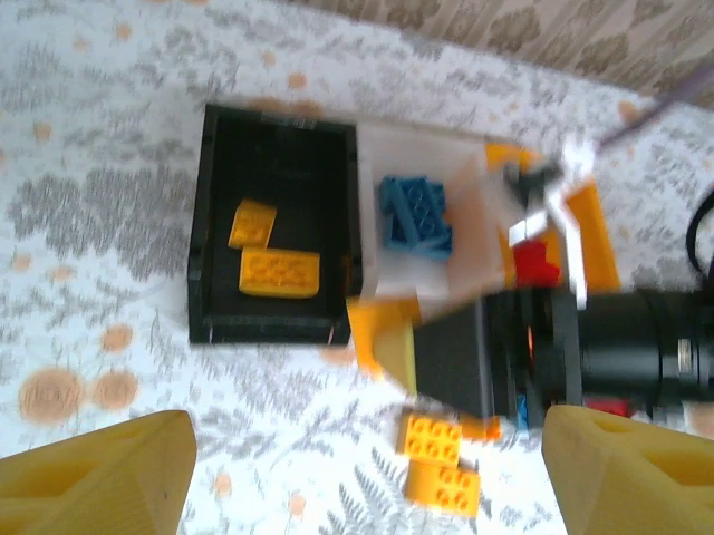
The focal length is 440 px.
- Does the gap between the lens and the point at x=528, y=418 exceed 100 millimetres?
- yes
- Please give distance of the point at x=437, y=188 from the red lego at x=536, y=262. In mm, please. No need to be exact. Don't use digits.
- one hundred seventeen millimetres
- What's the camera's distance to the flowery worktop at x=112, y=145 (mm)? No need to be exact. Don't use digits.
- three hundred seventy-nine millimetres
